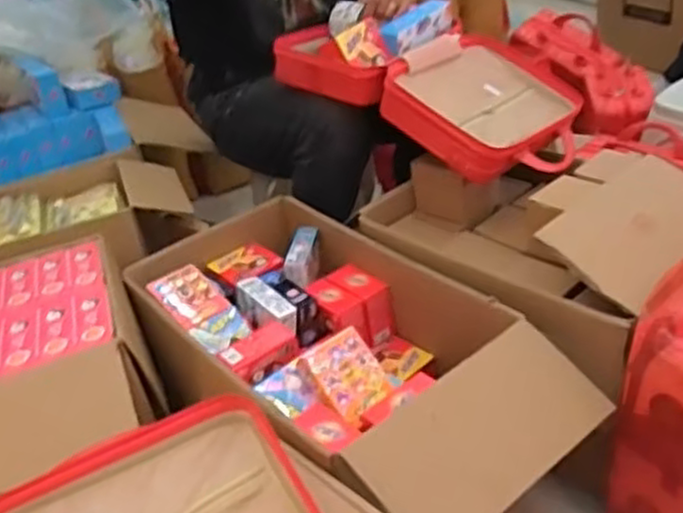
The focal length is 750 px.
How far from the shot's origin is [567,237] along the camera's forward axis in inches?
37.72

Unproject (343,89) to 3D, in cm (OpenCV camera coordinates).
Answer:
(0.4, -27.8, 124.5)

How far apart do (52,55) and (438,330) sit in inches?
44.09

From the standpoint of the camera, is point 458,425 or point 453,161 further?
point 453,161

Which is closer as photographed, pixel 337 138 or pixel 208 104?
pixel 337 138

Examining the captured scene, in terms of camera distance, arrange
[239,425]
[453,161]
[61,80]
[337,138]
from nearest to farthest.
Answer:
[239,425] < [453,161] < [337,138] < [61,80]

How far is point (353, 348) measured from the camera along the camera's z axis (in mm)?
953

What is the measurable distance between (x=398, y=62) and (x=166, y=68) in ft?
2.91

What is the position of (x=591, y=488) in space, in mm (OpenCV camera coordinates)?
(381, 353, 1119)

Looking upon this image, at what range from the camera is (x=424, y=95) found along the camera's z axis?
1.19 m

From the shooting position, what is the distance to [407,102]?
1.16 metres

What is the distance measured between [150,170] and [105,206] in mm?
119

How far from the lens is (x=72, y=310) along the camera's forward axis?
3.420 ft

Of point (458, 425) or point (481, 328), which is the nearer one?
point (458, 425)

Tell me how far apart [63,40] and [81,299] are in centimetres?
87.8

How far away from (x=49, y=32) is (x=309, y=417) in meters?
1.17

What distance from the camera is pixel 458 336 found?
1.15 metres

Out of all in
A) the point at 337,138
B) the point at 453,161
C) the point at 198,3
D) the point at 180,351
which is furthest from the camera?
the point at 198,3

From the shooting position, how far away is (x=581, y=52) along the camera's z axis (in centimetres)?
196.6

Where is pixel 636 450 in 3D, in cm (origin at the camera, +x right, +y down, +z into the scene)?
(36.7, 24.1, 90.7)

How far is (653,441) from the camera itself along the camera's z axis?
0.88m

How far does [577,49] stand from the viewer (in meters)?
1.97

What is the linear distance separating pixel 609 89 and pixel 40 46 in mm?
1301
